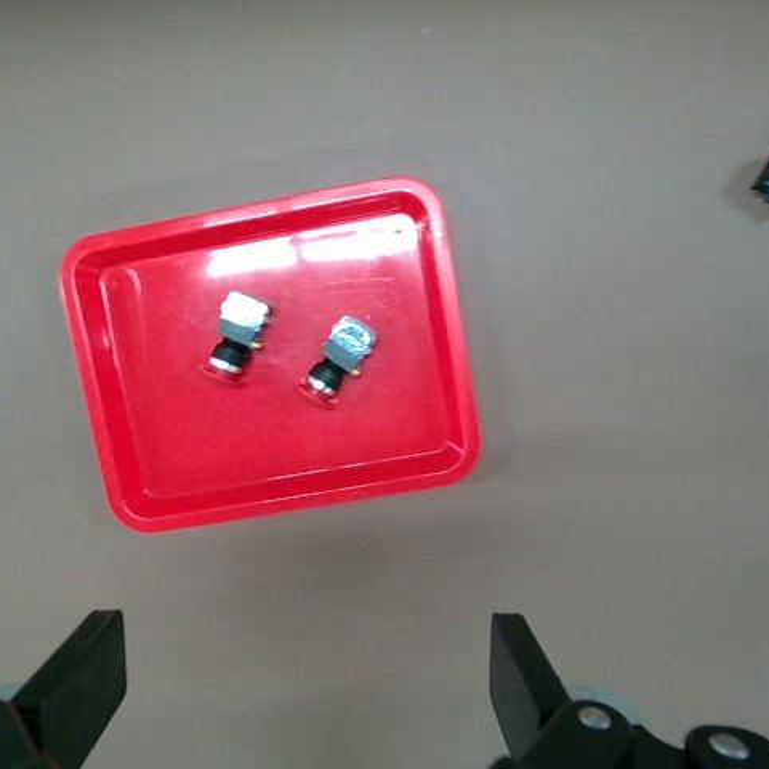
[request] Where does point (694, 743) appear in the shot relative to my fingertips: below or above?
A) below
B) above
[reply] A) below
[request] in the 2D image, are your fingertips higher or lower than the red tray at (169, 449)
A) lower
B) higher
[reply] A) lower
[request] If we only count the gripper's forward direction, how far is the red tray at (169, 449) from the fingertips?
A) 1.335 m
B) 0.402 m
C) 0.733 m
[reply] B) 0.402 m
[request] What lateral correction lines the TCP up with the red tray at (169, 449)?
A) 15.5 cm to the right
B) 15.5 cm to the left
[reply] B) 15.5 cm to the left
